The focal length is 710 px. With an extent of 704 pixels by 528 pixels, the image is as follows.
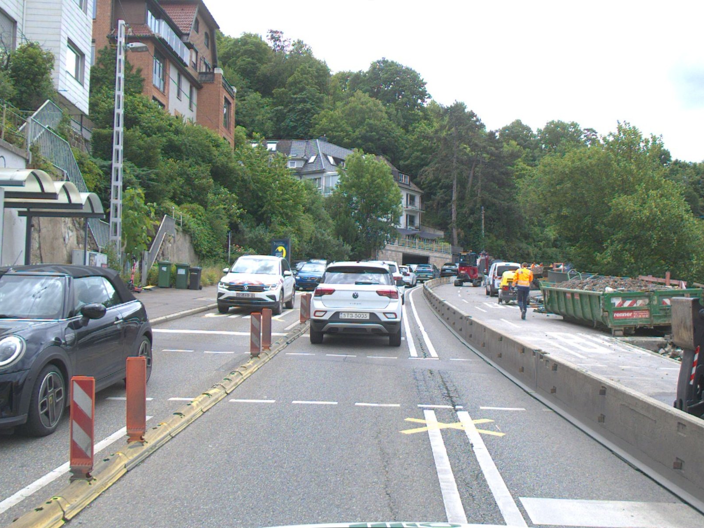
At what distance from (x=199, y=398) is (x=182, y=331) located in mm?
7791

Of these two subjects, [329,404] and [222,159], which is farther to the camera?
[222,159]

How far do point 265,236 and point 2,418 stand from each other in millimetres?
40741

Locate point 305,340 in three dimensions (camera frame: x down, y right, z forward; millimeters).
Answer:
(1466, -936, 14327)

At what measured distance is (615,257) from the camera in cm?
3797

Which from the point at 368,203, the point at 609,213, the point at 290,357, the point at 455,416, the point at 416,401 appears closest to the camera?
the point at 455,416

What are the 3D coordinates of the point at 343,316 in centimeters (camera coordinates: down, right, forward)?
(88, -15, 1246)

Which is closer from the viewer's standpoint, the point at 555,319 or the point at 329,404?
the point at 329,404

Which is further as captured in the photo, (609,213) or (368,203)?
(368,203)

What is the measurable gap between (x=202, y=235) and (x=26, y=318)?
109 ft

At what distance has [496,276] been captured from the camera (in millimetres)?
37216

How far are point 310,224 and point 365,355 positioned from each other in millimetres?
46474

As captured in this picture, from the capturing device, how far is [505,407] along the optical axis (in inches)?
311

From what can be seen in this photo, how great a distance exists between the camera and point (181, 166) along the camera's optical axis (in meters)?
41.7

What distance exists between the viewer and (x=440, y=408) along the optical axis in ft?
25.0

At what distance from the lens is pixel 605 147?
40.8 metres

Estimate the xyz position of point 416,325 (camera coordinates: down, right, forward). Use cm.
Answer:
(151, 166, 1832)

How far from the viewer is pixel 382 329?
41.4 feet

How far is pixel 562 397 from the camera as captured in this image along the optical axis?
7.86 m

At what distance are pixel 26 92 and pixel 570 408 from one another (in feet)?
82.1

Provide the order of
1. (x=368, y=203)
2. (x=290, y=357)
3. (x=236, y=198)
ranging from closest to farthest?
1. (x=290, y=357)
2. (x=236, y=198)
3. (x=368, y=203)

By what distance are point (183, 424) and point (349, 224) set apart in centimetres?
6192

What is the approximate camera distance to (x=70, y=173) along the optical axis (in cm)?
2095
